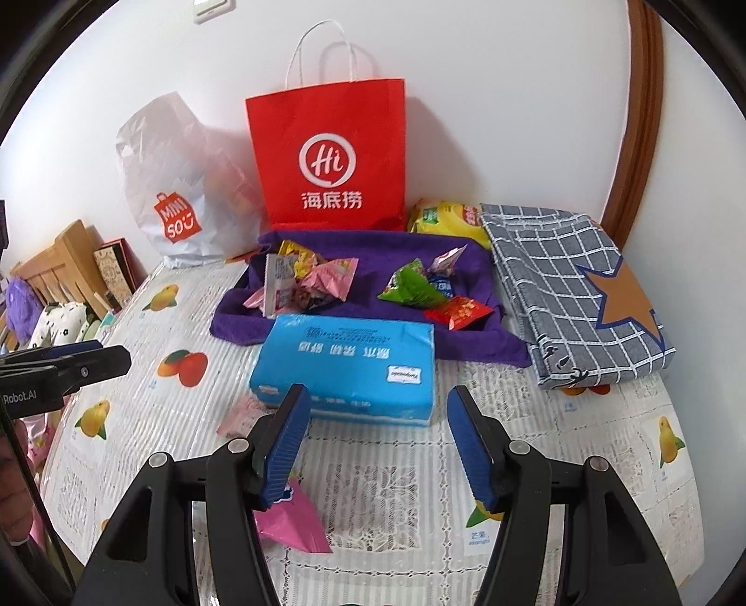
### Suppose the brown star stays put and the light blue tissue pack gets nudged toward it. Seen from the camera, does the light blue tissue pack slide left or right? Return JSON.
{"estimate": "right"}

### With the camera looking straight north, which compass direction, east or west, leads from the brown star toward the light blue tissue pack? Return JSON.
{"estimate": "west"}

